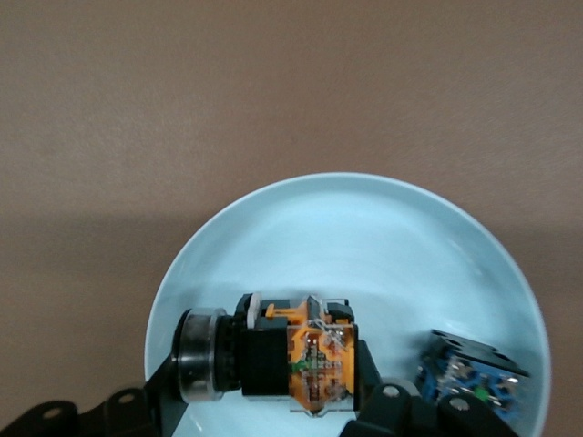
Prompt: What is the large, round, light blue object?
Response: It is a plate.

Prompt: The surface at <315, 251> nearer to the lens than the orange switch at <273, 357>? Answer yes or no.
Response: No.

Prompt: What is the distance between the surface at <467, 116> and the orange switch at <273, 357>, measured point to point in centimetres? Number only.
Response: 13.9

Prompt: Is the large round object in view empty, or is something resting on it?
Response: It is not empty, as a small blue and green component is resting on it.

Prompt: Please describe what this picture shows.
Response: A black gripper is positioned at a switch-like component with a clear and orange housing, above a light blue plate on a brown surface, with a smaller blue and green component at the right.

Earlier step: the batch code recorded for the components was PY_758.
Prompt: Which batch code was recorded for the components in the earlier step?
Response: The recorded batch code was PY_758.

